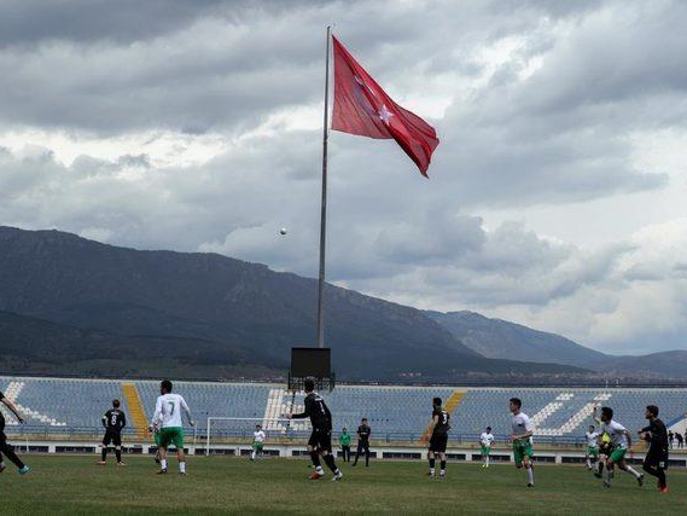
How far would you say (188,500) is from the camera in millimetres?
18131

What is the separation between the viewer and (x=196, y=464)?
36390mm

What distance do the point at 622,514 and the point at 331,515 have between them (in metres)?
5.54

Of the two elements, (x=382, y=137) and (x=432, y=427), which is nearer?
(x=432, y=427)

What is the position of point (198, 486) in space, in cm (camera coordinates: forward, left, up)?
(2180, 285, -449)

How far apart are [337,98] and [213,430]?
43.7m

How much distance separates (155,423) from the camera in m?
26.6

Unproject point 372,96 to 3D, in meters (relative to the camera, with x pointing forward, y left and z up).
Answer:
(39.39, -1.03, 5.74)

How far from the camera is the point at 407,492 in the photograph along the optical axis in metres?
22.8

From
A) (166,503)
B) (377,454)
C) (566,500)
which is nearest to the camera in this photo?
(166,503)

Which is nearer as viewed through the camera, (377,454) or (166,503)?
(166,503)

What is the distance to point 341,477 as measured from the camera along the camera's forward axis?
2744 cm

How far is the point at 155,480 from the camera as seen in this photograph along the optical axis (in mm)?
23398

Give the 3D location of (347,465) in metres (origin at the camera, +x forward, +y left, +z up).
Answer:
(41.97, -0.14, -7.85)

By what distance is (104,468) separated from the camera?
98.9 ft

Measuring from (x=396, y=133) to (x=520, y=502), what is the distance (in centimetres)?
1988

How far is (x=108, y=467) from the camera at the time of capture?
31.6 m

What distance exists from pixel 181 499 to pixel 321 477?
31.1 feet

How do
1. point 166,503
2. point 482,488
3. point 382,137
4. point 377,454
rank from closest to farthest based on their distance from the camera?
point 166,503 < point 482,488 < point 382,137 < point 377,454

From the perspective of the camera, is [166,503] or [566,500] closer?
[166,503]

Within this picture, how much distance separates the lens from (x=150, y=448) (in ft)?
243

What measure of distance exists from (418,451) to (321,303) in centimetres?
3309

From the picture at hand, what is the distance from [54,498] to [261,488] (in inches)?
204
